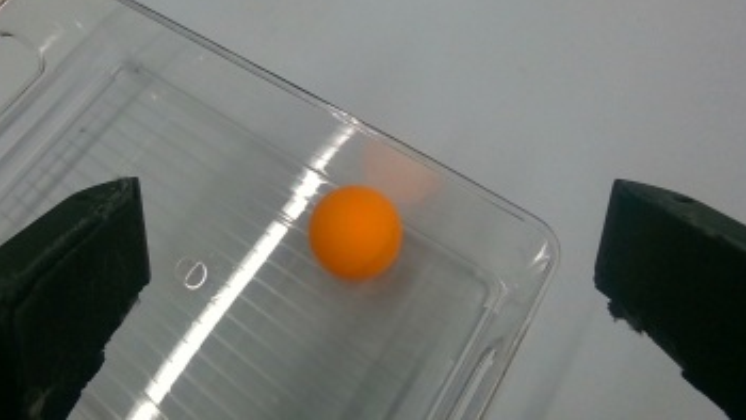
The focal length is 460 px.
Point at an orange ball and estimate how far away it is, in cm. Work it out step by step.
Location: (354, 231)
Endpoints: (355, 186), (355, 280)
Span in the image = 280 - 186 = 94 px
Real span ≈ 4.0 cm
Depth = focal length × real span / span in the image = 460 × 4.0 / 94 = 19.6 cm
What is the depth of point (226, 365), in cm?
21.5
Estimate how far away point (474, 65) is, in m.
0.262
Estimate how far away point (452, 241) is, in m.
0.224
